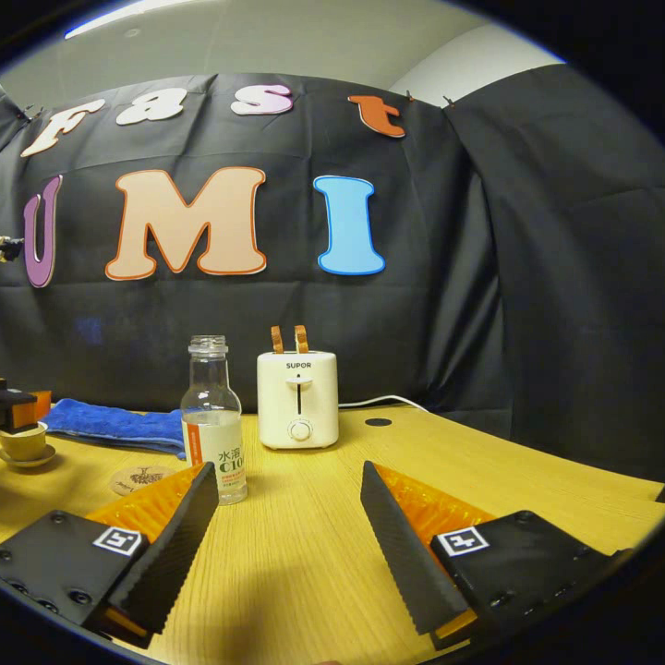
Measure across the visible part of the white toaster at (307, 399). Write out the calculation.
Actual size ≈ 12.4 cm
Edges: (258, 400), (337, 399)
Size in the image = √((337 − 258)² + (400 − 399)²) = 79 px
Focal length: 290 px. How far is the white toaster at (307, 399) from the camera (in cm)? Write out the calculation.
Depth = focal length × actual size ÷ size in the image = 290 × 12.4 ÷ 79 = 45.5 cm
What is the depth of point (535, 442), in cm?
54.7
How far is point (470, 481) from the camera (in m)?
0.284
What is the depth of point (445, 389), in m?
0.726
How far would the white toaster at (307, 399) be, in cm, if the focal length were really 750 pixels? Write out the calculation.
Depth = focal length × actual size ÷ size in the image = 750 × 12.4 ÷ 79 = 117.7 cm
